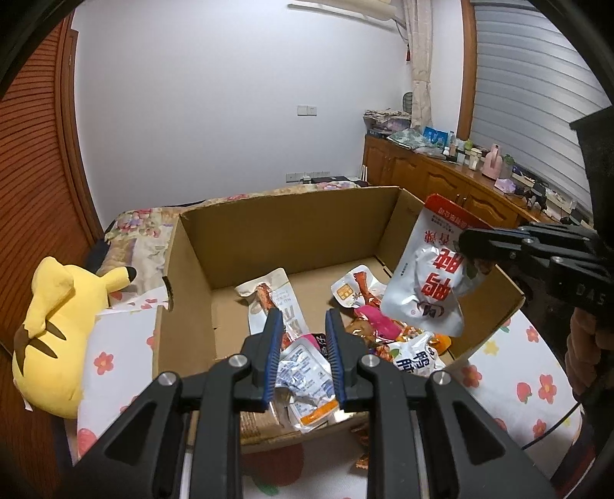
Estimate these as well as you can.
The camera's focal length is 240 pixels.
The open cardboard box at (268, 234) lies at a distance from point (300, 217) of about 5 centimetres.
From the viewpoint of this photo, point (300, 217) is 30 centimetres away.
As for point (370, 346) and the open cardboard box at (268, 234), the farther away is the open cardboard box at (268, 234).
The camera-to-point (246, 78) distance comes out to 137 centimetres.
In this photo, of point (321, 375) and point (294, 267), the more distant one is point (294, 267).
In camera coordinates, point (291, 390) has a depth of 19 centimetres.
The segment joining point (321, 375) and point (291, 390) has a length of 3 centimetres.
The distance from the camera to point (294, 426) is 17 centimetres.
